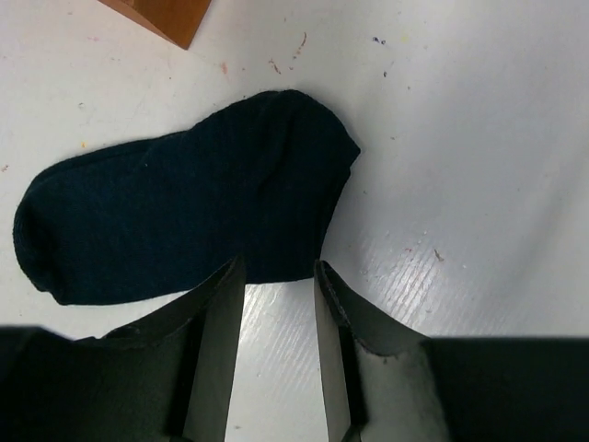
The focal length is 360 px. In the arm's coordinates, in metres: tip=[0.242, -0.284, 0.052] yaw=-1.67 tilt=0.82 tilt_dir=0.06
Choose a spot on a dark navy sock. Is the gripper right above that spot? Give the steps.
Dark navy sock: at (130, 221)
Spot straight below the gripper: (292, 253)
Error right in the image ≈ -0.088 m
Error up in the image ≈ 0.014 m
Image right, in the arm's axes = (cos(yaw), sin(yaw)) = (cos(-1.67), sin(-1.67)) = (-0.099, -0.995)
Image up, in the arm's axes = (-sin(yaw), cos(yaw)) = (0.995, -0.099)
Move = error right × image right + error up × image up = -0.088 × (-0.099, -0.995) + 0.014 × (0.995, -0.099) = (0.023, 0.086) m
Target = tip + move = (0.242, -0.284) + (0.023, 0.086) = (0.265, -0.198) m
Distance to move = √(0.023² + 0.086²) = 0.089 m
Lined up (within 0.02 m)? 0.089 ≥ 0.02, so no
